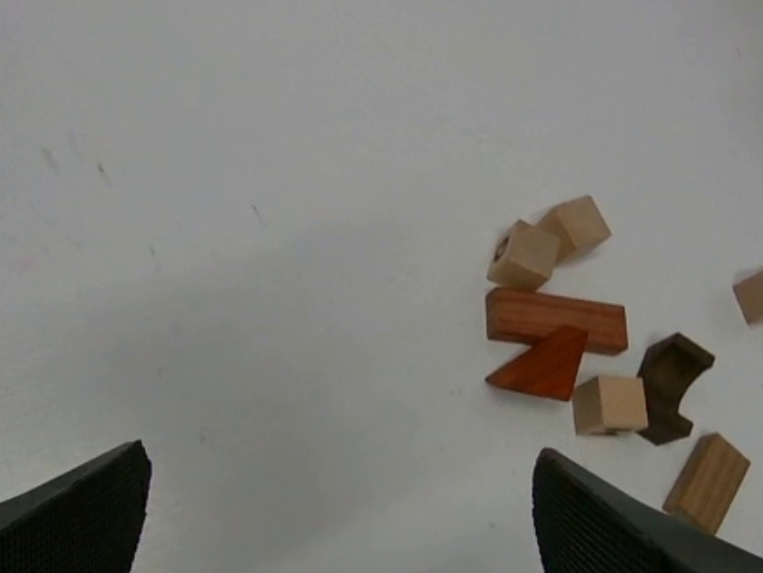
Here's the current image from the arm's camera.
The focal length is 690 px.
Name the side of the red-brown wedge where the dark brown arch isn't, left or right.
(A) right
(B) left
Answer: B
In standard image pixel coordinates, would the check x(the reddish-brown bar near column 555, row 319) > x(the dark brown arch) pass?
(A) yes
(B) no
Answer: B
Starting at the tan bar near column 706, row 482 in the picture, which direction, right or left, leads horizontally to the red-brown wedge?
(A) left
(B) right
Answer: A
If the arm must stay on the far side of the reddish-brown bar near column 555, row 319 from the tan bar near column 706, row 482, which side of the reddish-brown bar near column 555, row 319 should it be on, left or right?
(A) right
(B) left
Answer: B
